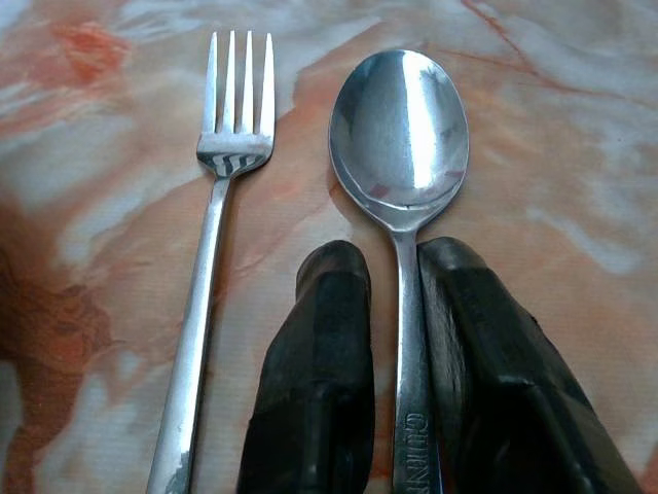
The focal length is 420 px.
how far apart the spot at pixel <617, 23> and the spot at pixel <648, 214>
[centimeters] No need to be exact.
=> The distance is about 11 centimeters.
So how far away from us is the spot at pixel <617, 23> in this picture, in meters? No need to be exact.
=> Looks like 0.18 meters.
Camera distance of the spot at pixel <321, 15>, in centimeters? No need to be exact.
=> It's 18 centimeters away.
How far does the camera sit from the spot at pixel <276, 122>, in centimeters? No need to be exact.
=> 14 centimeters.
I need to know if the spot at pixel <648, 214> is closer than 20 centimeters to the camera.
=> Yep.
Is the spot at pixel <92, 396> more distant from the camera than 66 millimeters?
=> Yep.
